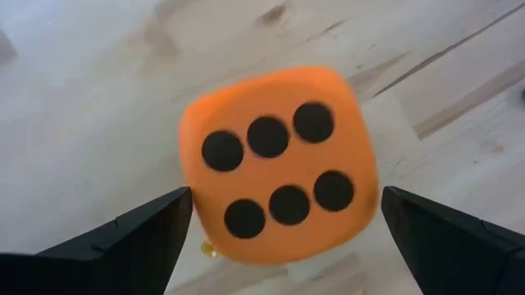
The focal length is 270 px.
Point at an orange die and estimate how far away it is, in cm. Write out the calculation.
Location: (277, 164)
Opposite edges: (251, 78), (308, 256)
Size in the image = √((308 - 251)² + (256 - 78)²) = 187 px
Real size ≈ 7.6 cm
Depth = focal length · real size / size in the image = 270 · 7.6 / 187 = 11.0 cm
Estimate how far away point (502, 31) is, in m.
0.181
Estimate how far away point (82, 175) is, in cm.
18.7
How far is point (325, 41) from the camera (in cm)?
18.1
